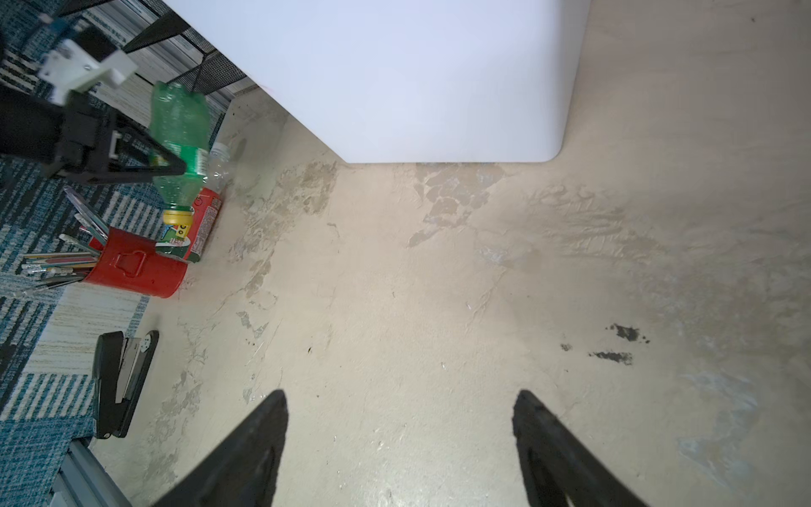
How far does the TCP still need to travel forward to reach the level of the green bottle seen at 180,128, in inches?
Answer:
13.2 inches
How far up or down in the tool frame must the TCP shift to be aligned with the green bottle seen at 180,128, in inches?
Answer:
2.2 inches up
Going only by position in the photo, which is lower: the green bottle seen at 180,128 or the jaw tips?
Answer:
the jaw tips
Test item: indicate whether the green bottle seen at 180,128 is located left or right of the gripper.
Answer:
left
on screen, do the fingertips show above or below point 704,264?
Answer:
below
